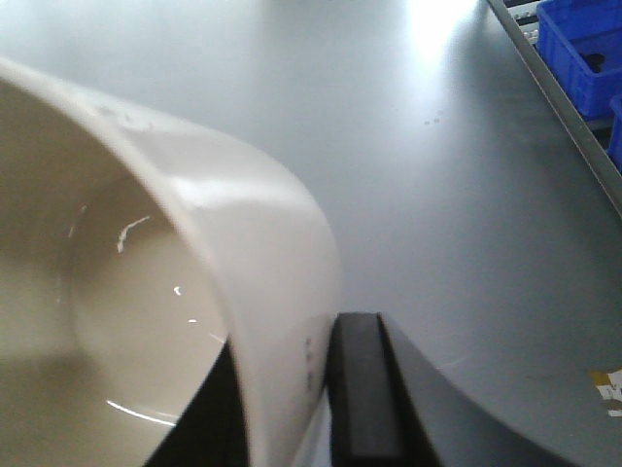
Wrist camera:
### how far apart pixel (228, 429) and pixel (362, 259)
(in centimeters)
approximately 128.0 cm

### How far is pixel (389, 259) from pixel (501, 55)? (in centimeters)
approximately 109.8 cm

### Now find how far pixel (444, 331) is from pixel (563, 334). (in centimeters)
approximately 27.1 cm

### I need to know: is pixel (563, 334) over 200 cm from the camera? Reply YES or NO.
NO

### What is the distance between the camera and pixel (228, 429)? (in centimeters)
approximately 7.6 cm

